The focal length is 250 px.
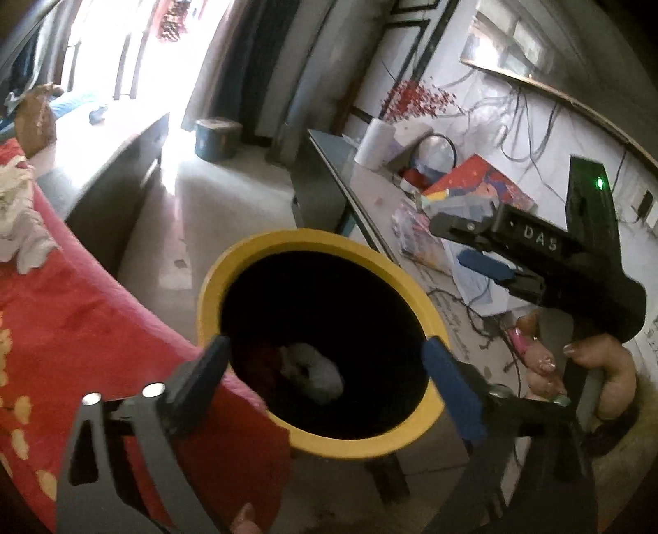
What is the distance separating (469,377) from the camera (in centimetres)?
7.4

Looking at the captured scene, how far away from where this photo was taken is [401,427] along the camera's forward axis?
0.17 metres

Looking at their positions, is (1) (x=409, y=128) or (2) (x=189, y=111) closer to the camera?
(1) (x=409, y=128)

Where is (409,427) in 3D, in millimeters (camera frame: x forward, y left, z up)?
(174, -68, -132)

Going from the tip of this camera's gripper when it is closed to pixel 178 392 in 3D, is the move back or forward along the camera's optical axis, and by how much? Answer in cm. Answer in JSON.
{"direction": "back", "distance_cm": 6.7}

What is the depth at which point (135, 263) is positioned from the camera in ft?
2.37

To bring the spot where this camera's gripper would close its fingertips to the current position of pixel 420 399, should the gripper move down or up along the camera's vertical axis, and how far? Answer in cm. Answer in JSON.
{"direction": "down", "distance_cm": 9.6}

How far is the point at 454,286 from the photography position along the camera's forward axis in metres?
0.51

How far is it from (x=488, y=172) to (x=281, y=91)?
61.48 inches

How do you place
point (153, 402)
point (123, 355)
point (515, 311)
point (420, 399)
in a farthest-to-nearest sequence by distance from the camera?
1. point (515, 311)
2. point (420, 399)
3. point (123, 355)
4. point (153, 402)

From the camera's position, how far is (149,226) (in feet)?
2.84

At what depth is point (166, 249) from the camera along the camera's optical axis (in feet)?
2.72

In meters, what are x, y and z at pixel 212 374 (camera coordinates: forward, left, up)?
(0.085, 0.045, -0.041)

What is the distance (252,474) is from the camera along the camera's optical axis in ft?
0.26

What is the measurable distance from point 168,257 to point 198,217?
285mm

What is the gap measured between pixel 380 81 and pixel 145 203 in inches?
58.22

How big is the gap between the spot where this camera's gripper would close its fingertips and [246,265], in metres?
0.15

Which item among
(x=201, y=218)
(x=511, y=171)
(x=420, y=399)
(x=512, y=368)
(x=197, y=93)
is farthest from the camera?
(x=197, y=93)

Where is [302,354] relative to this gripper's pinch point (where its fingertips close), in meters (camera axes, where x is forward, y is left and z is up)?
(0.262, 0.041, -0.102)

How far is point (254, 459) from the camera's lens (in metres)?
0.08

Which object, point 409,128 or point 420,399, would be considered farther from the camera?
point 409,128

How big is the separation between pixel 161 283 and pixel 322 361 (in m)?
0.66

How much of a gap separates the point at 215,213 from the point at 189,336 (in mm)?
641

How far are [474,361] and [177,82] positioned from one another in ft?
8.94

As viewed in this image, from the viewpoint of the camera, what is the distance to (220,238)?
0.98 metres

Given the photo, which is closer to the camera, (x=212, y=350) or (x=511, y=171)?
(x=212, y=350)

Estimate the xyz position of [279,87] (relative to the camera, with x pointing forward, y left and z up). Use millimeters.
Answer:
(1460, 350, 1324)
